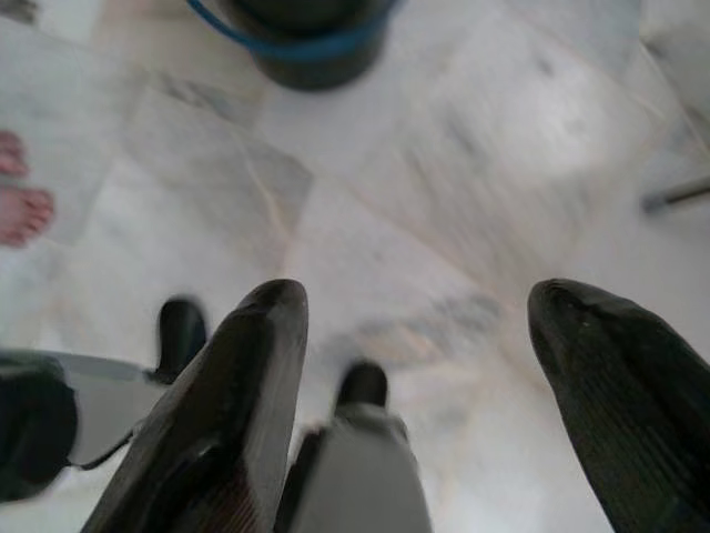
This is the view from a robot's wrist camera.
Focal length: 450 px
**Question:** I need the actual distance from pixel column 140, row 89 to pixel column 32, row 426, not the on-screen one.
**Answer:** Around 58.6 centimetres.

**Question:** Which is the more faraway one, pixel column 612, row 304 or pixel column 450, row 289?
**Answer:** Pixel column 450, row 289.

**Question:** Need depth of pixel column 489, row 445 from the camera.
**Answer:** Around 61.6 centimetres.

